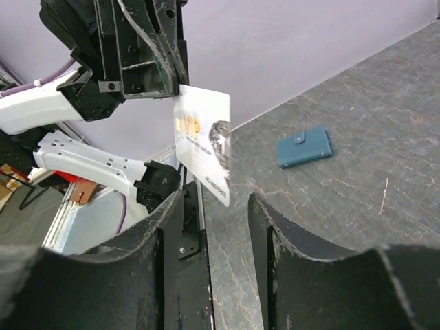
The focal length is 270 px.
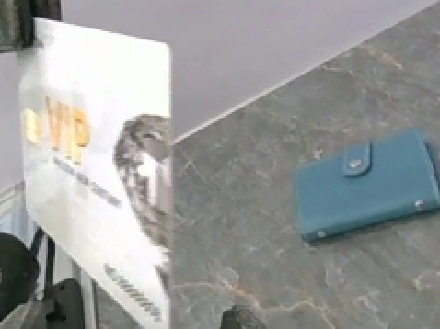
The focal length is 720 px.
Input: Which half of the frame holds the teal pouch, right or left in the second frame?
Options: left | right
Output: right
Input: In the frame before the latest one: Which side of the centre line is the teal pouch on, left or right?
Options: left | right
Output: right
